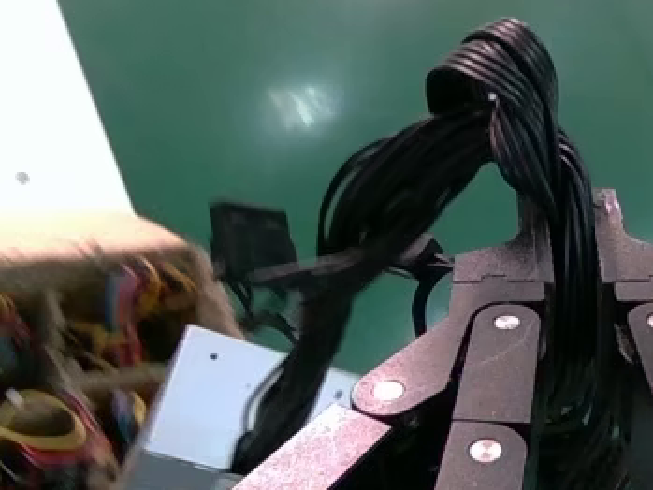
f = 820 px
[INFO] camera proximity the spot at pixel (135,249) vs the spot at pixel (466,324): spot at pixel (466,324)
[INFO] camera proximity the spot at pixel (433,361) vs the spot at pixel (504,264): spot at pixel (433,361)
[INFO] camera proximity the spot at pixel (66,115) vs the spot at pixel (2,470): spot at pixel (2,470)
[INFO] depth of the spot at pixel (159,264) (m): 0.594
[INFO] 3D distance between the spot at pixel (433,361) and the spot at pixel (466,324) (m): 0.010
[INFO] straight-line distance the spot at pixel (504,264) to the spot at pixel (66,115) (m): 0.877
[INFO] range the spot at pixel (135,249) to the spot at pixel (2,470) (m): 0.161
